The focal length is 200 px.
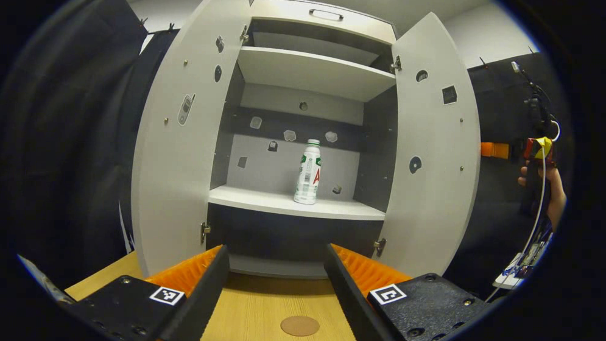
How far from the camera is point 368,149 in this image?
0.653 metres

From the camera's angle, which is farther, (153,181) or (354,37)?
(354,37)

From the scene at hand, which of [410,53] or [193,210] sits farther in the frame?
[410,53]

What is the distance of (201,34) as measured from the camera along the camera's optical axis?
182mm

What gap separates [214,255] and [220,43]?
369 millimetres

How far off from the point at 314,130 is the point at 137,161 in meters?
0.610

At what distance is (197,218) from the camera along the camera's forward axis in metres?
0.329

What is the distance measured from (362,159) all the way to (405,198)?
1.060 ft

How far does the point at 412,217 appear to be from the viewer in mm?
365

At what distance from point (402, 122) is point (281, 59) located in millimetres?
372

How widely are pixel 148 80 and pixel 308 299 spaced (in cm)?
125.4

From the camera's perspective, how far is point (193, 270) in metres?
0.095

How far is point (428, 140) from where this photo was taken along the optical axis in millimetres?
343

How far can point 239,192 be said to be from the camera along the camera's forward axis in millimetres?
522

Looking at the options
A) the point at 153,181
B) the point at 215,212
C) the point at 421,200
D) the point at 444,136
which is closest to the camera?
the point at 153,181

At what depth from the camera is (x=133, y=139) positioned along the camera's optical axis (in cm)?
64.1

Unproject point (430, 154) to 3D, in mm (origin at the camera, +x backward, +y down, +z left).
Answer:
(-336, -31, -262)

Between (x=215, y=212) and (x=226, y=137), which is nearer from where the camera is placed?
(x=215, y=212)

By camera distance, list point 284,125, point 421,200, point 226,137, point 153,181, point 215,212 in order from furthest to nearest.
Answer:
point 284,125 → point 226,137 → point 215,212 → point 421,200 → point 153,181

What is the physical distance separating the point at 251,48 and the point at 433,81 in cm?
45.2

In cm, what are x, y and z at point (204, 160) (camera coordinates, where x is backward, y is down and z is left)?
(-33.7, -2.0, 18.6)

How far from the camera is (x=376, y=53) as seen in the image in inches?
20.71

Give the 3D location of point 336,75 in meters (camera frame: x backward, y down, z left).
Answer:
(-0.511, -0.318, -0.108)
